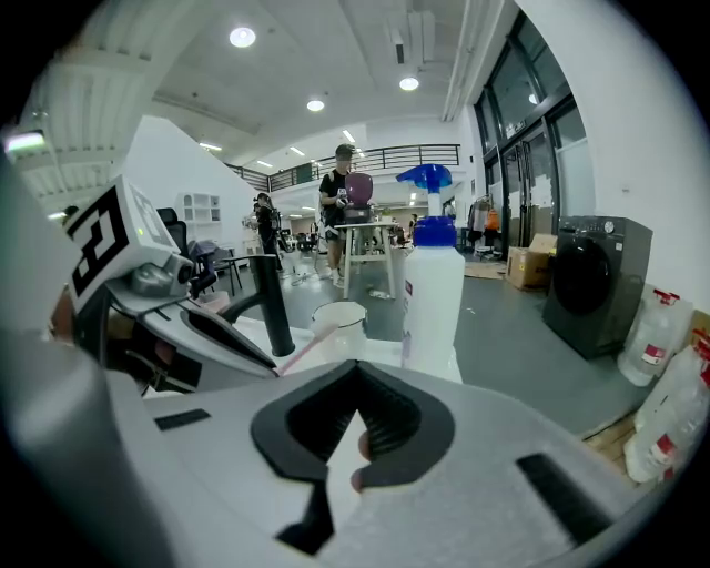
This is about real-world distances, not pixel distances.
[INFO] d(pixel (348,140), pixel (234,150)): 5.28 metres.
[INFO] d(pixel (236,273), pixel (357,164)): 5.53 metres.
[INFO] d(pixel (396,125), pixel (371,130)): 0.93 metres.
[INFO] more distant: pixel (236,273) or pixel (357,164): Pixel (357,164).
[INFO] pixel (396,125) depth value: 4.55 metres.
